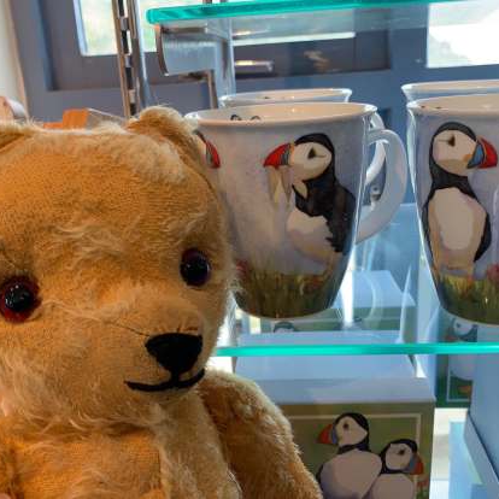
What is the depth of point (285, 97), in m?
0.483
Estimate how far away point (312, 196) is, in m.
0.357
